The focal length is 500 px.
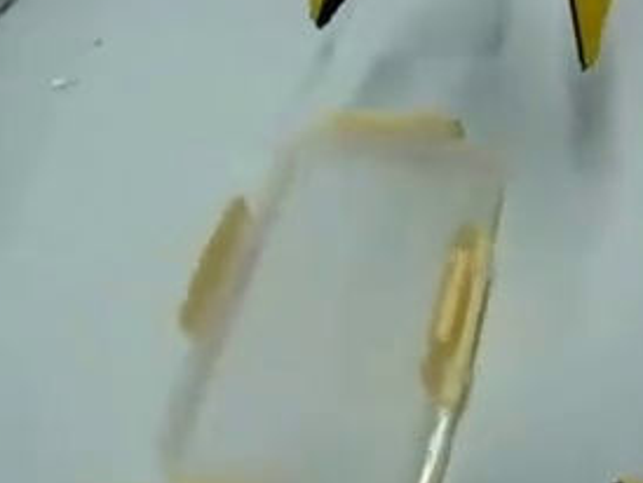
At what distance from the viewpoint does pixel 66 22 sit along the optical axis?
1.774ft

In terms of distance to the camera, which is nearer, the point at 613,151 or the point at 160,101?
the point at 613,151

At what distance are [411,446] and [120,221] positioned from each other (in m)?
0.203

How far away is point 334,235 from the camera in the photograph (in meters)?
0.218

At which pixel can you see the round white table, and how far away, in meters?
(24, 240), 0.301 meters

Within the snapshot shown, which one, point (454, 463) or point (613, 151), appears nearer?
point (454, 463)

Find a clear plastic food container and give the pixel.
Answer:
[329,322]

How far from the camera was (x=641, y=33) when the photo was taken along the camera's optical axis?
0.764 feet

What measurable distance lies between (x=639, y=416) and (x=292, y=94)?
241mm

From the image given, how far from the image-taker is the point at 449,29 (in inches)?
10.94

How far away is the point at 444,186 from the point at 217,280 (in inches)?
4.14

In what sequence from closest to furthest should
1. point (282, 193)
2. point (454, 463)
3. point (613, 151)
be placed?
point (454, 463), point (613, 151), point (282, 193)

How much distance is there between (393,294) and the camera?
0.636ft

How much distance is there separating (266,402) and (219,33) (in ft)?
0.944

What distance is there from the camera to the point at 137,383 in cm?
21.0

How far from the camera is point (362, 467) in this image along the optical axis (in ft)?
0.527

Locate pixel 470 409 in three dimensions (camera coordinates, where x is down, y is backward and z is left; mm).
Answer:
(58, -160, -51)

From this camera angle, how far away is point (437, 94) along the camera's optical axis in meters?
0.248

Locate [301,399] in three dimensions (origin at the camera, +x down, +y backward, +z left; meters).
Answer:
(0.059, -0.182, 0.008)
